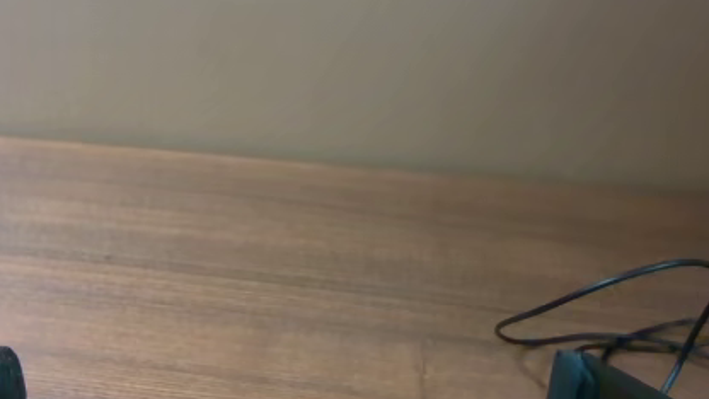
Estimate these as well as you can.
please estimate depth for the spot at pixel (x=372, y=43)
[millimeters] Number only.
589

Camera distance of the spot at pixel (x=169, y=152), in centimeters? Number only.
61.3

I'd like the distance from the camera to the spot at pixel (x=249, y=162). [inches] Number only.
24.1

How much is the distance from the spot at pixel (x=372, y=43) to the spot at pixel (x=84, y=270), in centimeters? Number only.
36.4

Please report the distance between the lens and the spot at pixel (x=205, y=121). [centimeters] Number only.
62.2

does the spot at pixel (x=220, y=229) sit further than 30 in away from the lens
no

